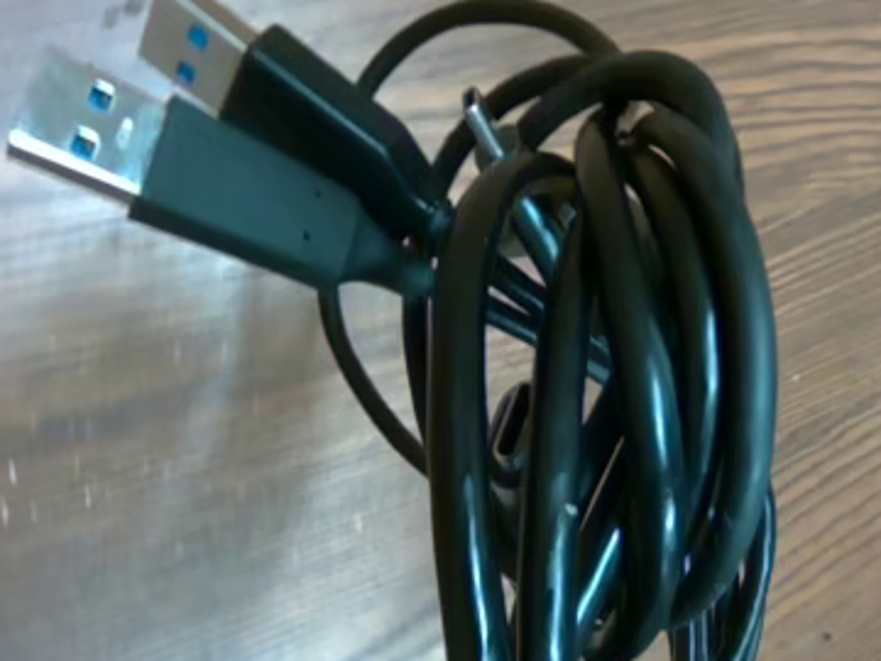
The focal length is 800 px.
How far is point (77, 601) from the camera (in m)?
0.225
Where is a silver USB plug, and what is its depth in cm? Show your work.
Location: (86, 128)
Edge pixels: (68, 178), (110, 76)
Size in pixels = √((110 - 68)² + (178 - 76)²) = 110 px
Physical size ≈ 1.2 cm
Depth = focal length × physical size / size in pixels = 800 × 1.2 / 110 = 8.7 cm
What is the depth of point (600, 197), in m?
0.081
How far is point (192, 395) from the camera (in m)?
0.235
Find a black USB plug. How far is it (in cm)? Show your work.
Location: (211, 187)
Edge pixels: (202, 244), (254, 141)
Size in pixels = √((254 - 202)² + (244 - 141)²) = 115 px
Physical size ≈ 1.3 cm
Depth = focal length × physical size / size in pixels = 800 × 1.3 / 115 = 9.0 cm
